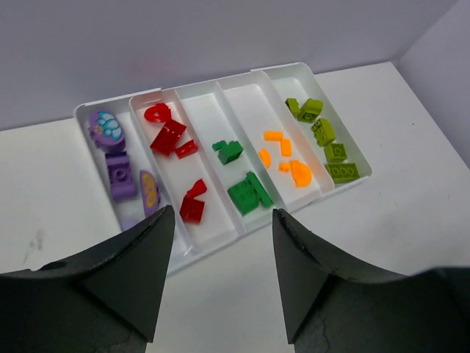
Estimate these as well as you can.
If the lime green brick near (335, 151) is towed to the left on screen, is it being pulled toward the red lego near (169, 136)?
Answer:
yes
Suppose the lime green brick near (335, 151) gets packed so it sits right over the red lego near (169, 136). In the photo, does the lime green brick near (335, 151) move right or left?
Answer:
left
